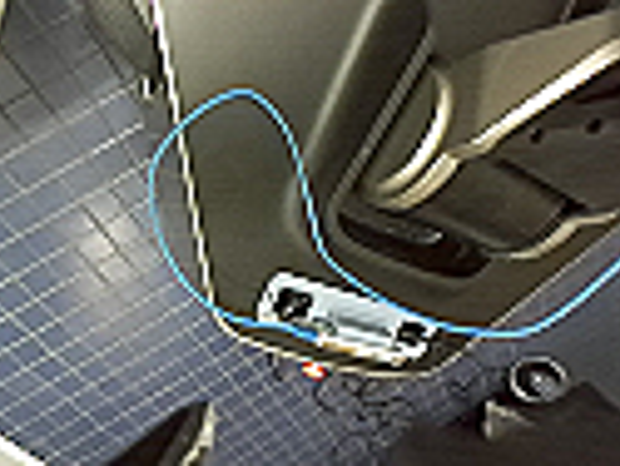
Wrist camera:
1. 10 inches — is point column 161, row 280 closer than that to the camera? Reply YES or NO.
NO
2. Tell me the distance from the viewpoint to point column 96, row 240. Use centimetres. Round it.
66 centimetres, roughly.
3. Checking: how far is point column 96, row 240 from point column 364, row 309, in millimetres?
About 438 millimetres apart.
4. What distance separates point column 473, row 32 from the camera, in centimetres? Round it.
About 48 centimetres from the camera.
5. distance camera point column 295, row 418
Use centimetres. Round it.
102 centimetres from the camera.
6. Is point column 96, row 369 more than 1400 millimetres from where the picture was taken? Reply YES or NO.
NO
